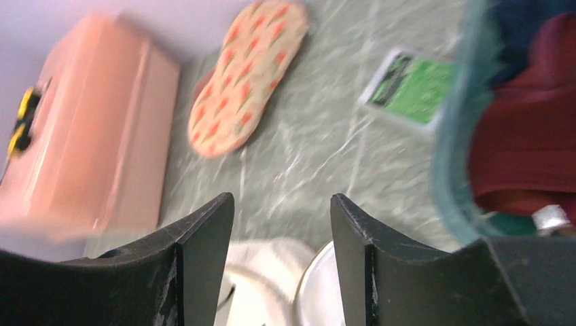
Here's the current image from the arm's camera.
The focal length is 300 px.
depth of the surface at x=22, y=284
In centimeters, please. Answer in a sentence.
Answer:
The range from the camera to the surface at x=22, y=284 is 3.8 cm.
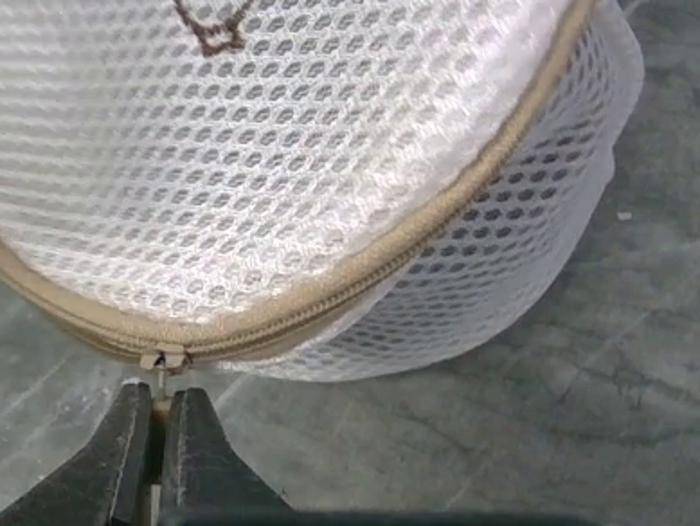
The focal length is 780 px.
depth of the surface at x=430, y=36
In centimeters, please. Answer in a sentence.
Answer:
The range from the camera to the surface at x=430, y=36 is 14.2 cm.
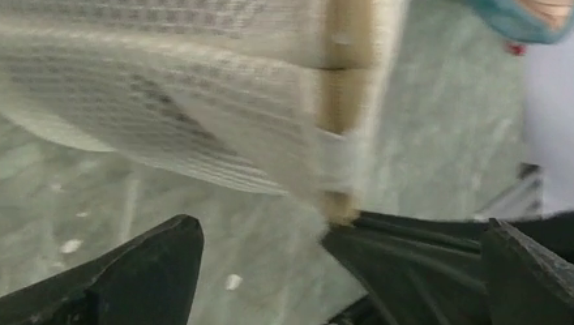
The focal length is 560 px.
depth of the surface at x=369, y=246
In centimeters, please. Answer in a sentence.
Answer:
The range from the camera to the surface at x=369, y=246 is 22.4 cm.
